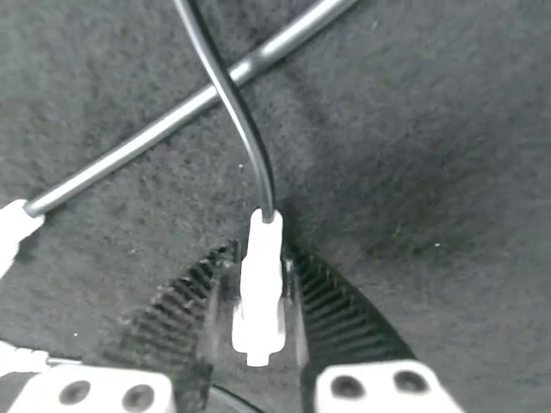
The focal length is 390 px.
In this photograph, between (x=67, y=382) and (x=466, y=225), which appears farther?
(x=466, y=225)

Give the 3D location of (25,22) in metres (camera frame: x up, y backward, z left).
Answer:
(0.040, -0.088, 0.055)

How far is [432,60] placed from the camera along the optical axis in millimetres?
85

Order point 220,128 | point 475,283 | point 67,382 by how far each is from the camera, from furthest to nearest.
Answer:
point 475,283, point 220,128, point 67,382

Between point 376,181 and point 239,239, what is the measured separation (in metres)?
0.045

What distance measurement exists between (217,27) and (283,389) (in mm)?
150

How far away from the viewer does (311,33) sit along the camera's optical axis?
0.272ft

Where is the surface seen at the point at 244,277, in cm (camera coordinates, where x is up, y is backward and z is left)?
(-2.2, -11.4, 0.8)

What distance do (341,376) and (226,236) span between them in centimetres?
5.8

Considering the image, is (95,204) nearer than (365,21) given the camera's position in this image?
No

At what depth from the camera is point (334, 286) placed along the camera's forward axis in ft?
0.349

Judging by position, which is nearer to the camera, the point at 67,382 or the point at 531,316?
the point at 67,382

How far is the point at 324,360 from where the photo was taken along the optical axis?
3.28 inches

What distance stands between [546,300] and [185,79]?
128mm

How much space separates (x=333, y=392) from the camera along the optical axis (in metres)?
0.075

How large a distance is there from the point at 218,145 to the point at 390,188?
1.88 inches

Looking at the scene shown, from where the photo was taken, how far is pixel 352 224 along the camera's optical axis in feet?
0.375

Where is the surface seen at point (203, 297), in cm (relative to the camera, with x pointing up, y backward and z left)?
(-2.5, -10.2, 1.7)

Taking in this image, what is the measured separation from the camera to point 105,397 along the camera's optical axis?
0.071 metres

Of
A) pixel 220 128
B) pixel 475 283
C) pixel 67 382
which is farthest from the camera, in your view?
pixel 475 283

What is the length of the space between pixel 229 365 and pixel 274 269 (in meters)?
0.076

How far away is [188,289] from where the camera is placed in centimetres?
10.4

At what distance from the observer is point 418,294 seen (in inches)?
5.08
